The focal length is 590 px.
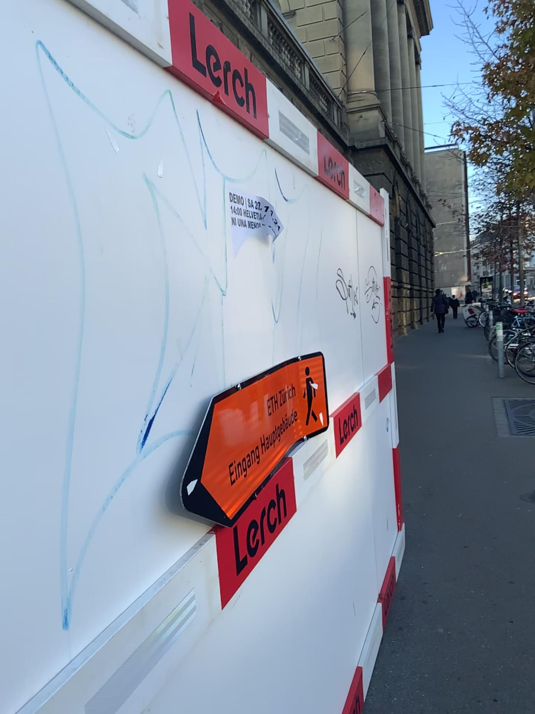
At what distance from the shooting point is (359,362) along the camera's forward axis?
8.41 feet

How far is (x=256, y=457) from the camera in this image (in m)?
1.32

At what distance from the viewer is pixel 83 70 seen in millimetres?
804

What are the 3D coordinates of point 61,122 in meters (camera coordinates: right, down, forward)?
(-0.26, -0.29, 0.76)

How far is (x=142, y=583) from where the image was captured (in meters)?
0.89

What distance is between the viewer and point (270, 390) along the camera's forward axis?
144 centimetres

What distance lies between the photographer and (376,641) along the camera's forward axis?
258 cm

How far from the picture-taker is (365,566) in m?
2.47

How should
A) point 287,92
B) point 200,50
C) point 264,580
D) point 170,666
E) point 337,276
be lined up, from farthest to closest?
1. point 337,276
2. point 287,92
3. point 264,580
4. point 200,50
5. point 170,666

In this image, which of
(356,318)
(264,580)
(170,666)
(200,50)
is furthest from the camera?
(356,318)

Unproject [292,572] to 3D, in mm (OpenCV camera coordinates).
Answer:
(69, 581, 1554)

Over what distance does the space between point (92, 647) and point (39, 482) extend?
240 mm

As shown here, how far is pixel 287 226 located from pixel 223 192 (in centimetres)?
42

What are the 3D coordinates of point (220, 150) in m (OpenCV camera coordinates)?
(-0.10, -0.41, 1.23)

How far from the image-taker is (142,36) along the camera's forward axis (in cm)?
92

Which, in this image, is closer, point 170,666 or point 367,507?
point 170,666

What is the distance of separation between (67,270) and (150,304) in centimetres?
21

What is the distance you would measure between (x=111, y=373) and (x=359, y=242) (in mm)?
1955

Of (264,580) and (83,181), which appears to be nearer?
(83,181)

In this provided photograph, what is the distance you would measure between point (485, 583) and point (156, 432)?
273 centimetres

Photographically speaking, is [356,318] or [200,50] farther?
[356,318]

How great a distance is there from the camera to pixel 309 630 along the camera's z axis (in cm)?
168

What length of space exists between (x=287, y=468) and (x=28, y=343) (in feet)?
3.15
